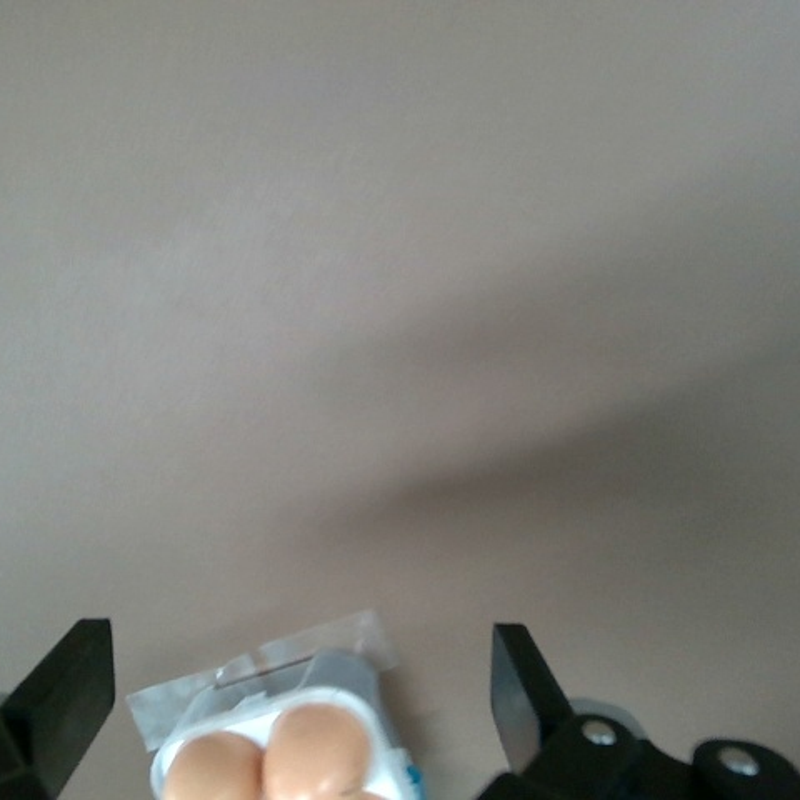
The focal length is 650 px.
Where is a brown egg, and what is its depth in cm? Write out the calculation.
Pixel: (219, 765)
Edge pixels: (170, 765), (260, 765)
Size in pixels = 260 - 170 = 90 px
Real size ≈ 3.8 cm
Distance from the camera = focal length × real size / size in pixels = 650 × 3.8 / 90 = 27.4 cm
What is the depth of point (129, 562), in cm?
29.4
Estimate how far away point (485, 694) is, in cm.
28.7
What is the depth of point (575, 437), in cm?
26.2
